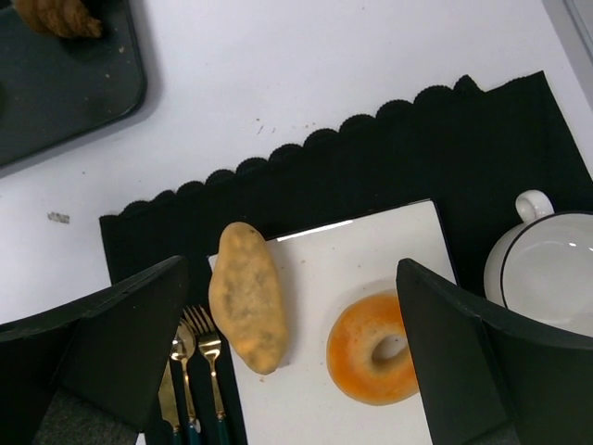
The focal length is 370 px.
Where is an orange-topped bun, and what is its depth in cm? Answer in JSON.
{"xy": [373, 380], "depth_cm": 28.1}
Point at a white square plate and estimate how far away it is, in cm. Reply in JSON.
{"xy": [338, 264], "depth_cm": 33.0}
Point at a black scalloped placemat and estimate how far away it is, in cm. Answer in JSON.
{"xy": [466, 147], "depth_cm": 32.5}
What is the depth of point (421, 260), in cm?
31.1
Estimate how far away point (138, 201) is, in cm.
39.3
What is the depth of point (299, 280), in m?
0.34
